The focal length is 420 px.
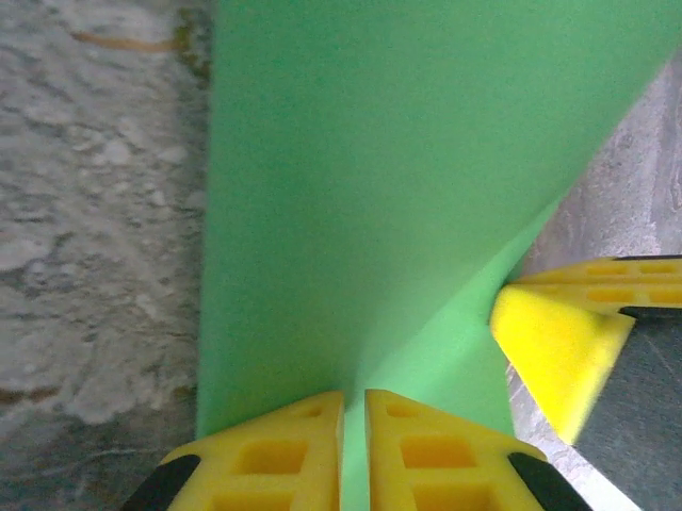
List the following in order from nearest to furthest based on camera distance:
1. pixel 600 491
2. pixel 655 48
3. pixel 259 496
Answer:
pixel 259 496 < pixel 655 48 < pixel 600 491

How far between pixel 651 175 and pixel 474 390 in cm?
11.4

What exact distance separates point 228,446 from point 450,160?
6.8 centimetres

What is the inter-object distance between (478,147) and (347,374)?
5.8 centimetres

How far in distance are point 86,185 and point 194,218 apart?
0.56 inches

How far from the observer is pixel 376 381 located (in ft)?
0.33

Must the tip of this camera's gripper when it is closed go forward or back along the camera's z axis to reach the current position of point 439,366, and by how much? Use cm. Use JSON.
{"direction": "forward", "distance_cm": 2.2}

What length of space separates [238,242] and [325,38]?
33 mm

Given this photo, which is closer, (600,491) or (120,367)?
(120,367)

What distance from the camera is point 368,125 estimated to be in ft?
0.24

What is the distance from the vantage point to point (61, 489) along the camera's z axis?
2.47 inches

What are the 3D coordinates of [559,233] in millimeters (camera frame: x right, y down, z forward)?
(68, -7, 133)

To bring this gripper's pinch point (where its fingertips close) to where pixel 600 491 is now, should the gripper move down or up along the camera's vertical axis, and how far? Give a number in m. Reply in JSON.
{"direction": "down", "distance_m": 0.132}

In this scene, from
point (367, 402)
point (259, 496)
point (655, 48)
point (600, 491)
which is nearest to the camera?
point (259, 496)

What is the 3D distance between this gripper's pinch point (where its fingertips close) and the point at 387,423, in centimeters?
2.2

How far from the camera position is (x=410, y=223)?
87 millimetres

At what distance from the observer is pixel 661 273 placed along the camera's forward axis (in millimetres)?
111

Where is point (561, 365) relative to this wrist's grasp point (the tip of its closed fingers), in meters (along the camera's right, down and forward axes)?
(0.050, -0.009, 0.006)

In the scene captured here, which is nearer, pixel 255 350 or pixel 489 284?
pixel 255 350

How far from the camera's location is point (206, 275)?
0.07 meters

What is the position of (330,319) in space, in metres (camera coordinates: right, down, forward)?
(-0.003, 0.013, 0.083)

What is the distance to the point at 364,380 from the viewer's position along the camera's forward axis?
0.10 m

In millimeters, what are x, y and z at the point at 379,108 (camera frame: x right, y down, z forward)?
(6, -26, 72)

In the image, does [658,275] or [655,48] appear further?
[655,48]

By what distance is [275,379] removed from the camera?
0.08m

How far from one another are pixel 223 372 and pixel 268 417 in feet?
0.04

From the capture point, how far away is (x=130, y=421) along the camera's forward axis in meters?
0.07
